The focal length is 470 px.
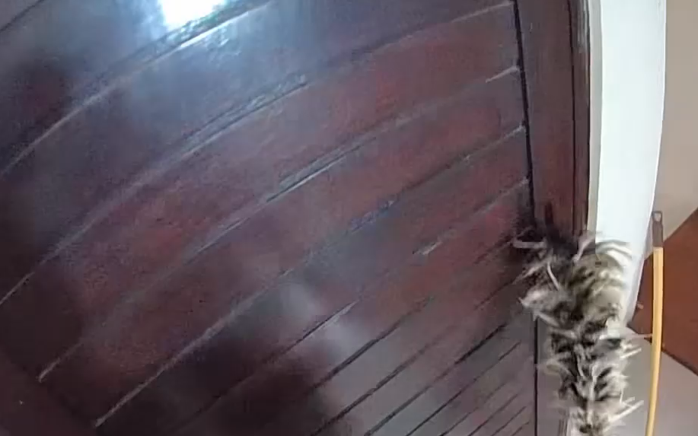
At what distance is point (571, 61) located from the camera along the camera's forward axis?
0.557 metres

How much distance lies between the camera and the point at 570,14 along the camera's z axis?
0.520 m

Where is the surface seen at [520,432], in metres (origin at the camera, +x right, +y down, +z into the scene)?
(0.403, 0.509, 0.979)

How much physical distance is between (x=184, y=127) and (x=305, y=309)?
0.249 metres

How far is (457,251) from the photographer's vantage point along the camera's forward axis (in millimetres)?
608

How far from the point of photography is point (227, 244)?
43.0cm

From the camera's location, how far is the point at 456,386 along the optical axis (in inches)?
29.09

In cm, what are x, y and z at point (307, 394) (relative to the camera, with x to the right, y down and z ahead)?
(-5.8, 22.2, 56.8)

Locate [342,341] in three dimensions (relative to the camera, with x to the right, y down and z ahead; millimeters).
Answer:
(-10, 150, 561)

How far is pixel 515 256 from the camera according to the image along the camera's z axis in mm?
667

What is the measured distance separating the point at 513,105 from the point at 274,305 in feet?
1.213

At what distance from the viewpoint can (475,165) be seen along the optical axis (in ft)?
1.854

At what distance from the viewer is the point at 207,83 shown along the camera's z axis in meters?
0.365

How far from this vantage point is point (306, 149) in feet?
1.435
